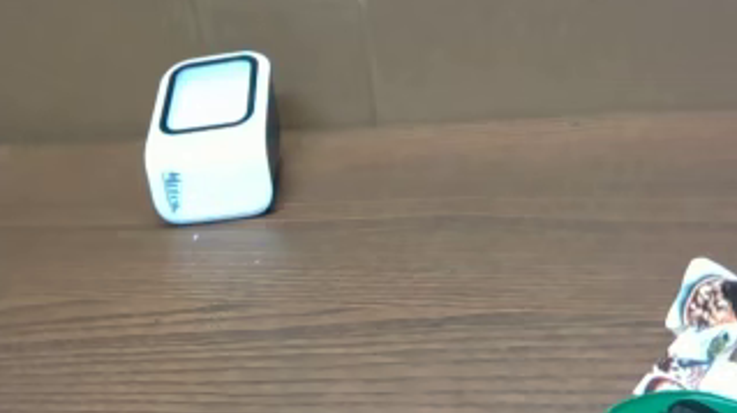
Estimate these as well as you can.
<question>Could you tell me how far apart the spot at pixel (497, 28) and the spot at pixel (486, 19) really are, in cm? Return JSON.</question>
<answer>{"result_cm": 1.2}</answer>
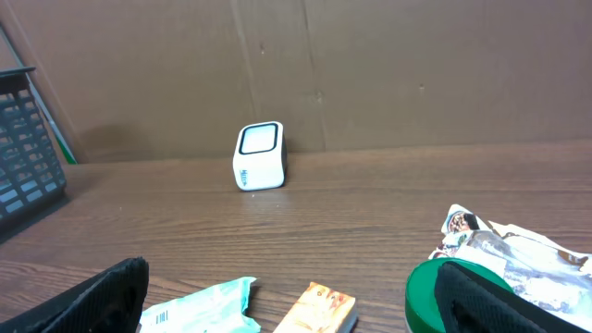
<question>Could you tell me how far apart the spot at pixel (489, 192) and the spot at pixel (462, 226) really are, in cm? Return JSON.</question>
<answer>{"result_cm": 12.7}</answer>
